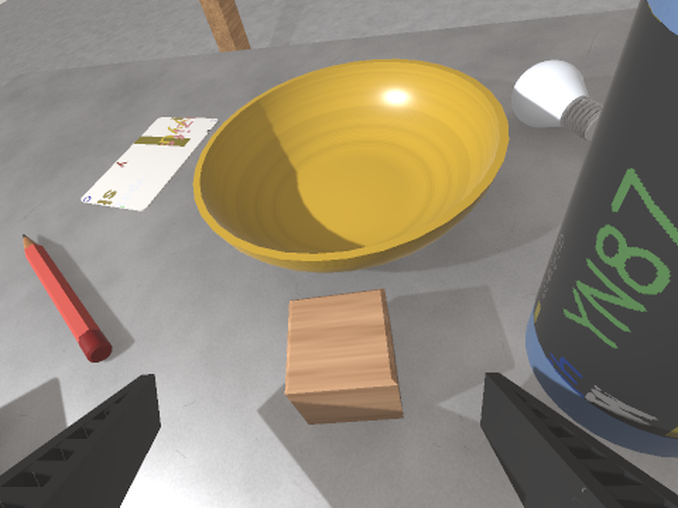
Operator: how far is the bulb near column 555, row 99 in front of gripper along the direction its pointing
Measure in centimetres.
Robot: 8.0 centimetres more.
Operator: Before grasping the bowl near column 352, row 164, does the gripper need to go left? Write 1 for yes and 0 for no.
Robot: 0
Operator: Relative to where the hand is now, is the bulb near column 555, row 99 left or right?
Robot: That's right.
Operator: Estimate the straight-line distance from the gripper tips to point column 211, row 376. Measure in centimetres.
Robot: Around 5.2 centimetres to point column 211, row 376.
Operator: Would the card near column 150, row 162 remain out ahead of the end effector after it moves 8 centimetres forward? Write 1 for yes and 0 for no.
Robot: 1
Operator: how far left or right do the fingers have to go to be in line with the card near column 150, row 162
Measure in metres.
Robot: Just about 0.105 metres left.
